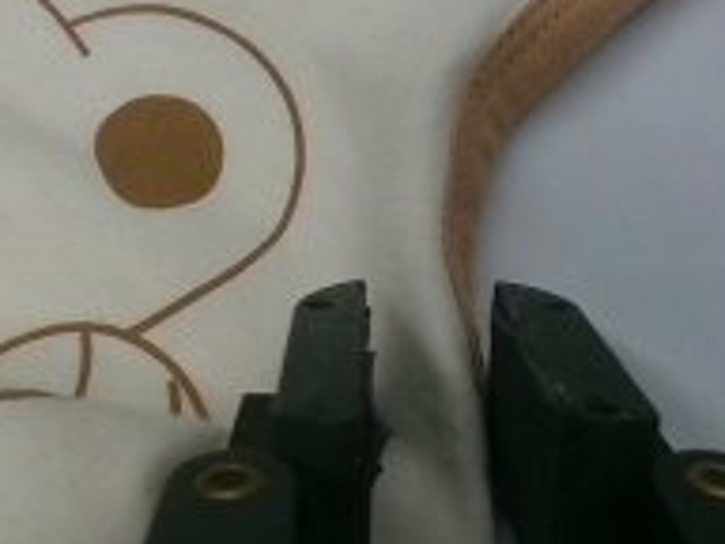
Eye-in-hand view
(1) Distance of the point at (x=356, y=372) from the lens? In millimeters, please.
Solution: 78
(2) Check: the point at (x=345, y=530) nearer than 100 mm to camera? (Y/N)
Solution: Y
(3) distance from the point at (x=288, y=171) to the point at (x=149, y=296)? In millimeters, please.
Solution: 25
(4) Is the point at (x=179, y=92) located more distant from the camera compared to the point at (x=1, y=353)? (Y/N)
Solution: Y
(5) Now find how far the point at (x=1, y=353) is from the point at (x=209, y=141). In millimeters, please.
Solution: 39
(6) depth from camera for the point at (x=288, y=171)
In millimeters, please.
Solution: 109
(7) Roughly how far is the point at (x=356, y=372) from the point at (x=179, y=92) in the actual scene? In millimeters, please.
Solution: 61
